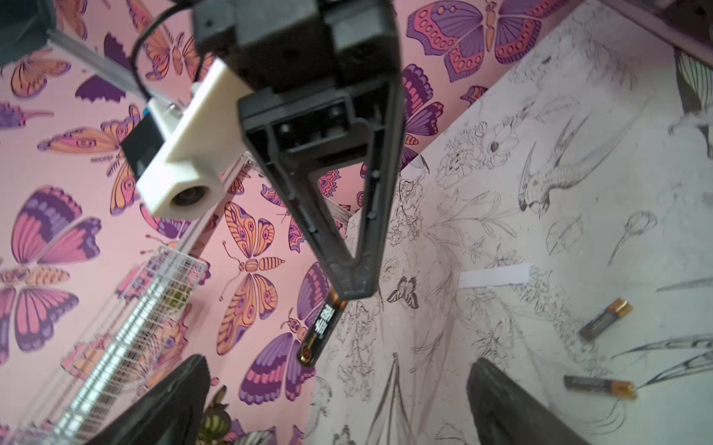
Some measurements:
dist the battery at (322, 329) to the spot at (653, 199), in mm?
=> 328 mm
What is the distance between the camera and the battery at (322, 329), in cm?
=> 11.2 cm
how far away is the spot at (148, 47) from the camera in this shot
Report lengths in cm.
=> 62.0 cm
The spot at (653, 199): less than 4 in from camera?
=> no
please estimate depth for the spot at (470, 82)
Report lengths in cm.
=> 60.3 cm
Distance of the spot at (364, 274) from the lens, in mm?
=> 104 mm
